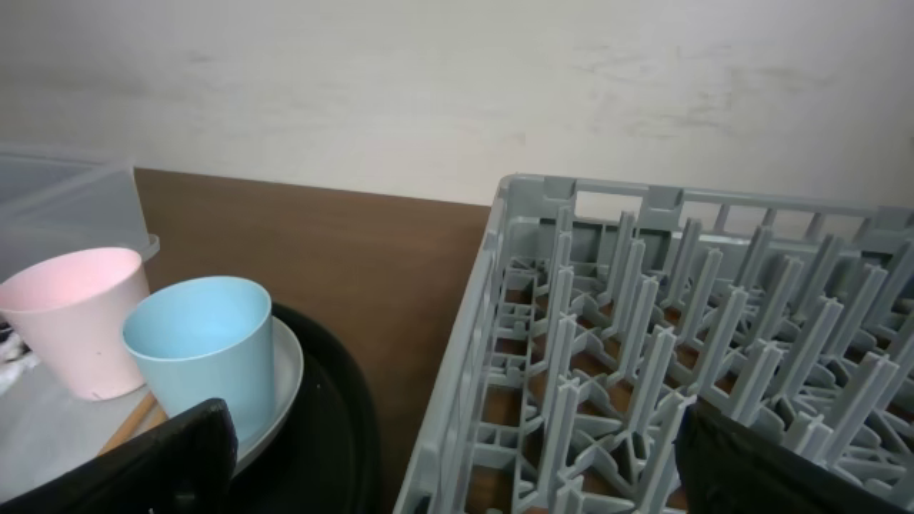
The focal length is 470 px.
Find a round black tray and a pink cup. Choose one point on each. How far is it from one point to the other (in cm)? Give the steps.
Round black tray: pixel (316, 471), depth ≈ 27.0 cm
Pink cup: pixel (74, 306), depth ≈ 26.3 cm
Gap across the image ≈ 16.8 cm
Depth gap = 27.0 - 26.3 = 0.7 cm
Distance = sqrt(gap across the image^2 + depth gap^2) = sqrt(16.8^2 + 0.7^2) = 16.8 cm
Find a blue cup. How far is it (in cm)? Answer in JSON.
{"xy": [197, 329], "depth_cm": 28.9}
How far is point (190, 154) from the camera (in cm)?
71.2
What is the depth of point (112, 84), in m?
0.685
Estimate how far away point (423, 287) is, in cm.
45.7
